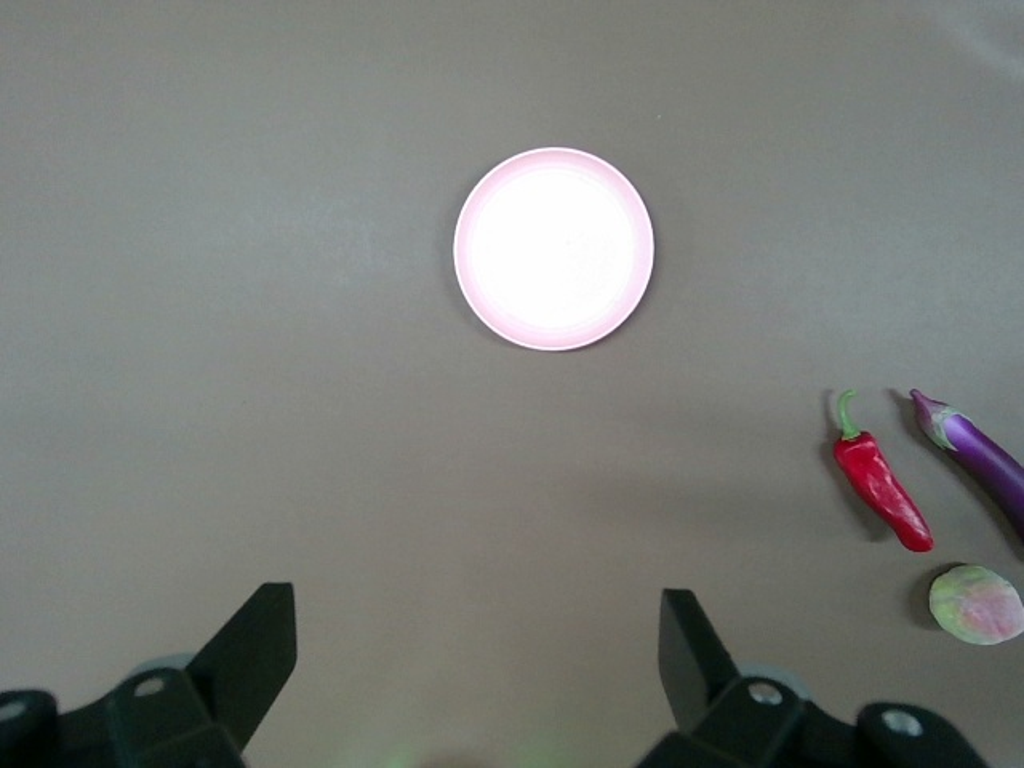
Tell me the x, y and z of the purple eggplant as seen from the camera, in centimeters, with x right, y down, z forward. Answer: (43.1, 4.0, 61.0)
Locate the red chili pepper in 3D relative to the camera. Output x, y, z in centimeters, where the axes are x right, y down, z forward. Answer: (34.5, 6.5, 62.3)
